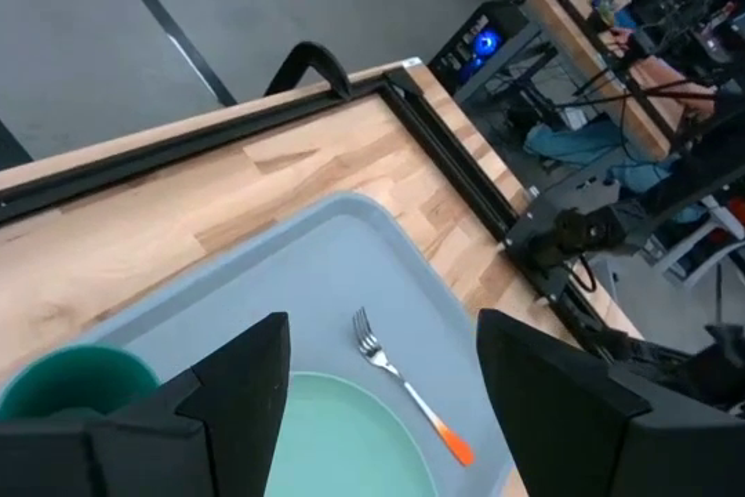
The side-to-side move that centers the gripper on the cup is 16.5 centimeters to the left.
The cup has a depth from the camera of 25.7 centimeters.
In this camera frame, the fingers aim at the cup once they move down.
